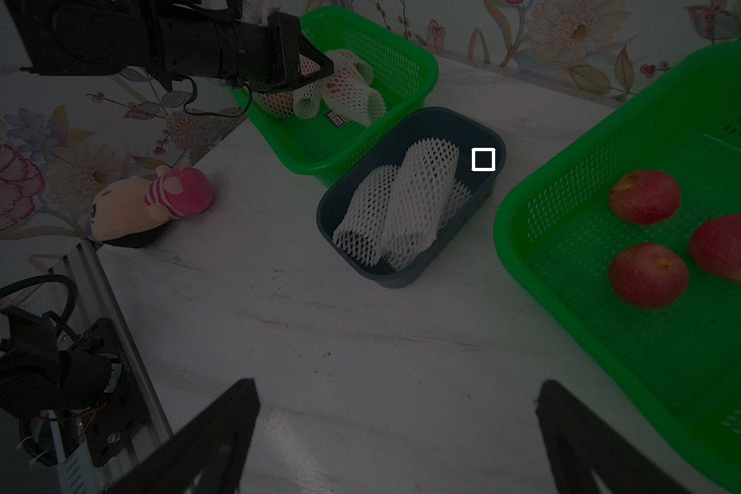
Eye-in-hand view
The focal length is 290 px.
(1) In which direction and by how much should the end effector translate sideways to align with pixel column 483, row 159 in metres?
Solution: With respect to the gripper tips, the lateral displacement of pixel column 483, row 159 is 0.121 m to the right.
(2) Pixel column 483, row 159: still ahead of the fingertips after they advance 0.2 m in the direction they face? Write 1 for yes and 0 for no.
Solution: 1
